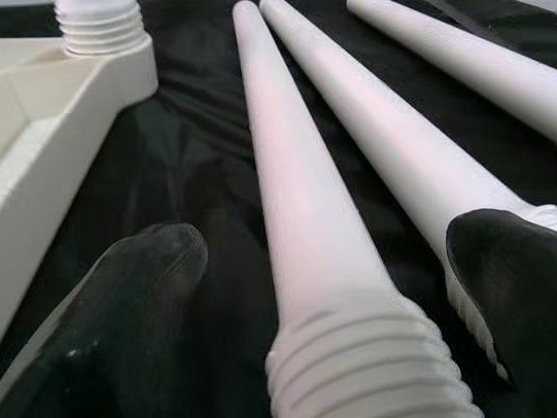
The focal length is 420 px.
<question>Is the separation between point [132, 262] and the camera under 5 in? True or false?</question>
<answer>True.</answer>
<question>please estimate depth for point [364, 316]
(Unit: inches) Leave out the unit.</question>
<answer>3.9</answer>
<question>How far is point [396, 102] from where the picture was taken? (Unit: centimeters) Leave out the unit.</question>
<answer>20.9</answer>
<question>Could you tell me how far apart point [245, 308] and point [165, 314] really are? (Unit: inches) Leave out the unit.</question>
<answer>3.0</answer>
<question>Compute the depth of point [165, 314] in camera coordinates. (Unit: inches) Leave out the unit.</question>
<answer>3.0</answer>
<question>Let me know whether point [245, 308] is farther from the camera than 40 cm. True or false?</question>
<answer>False.</answer>
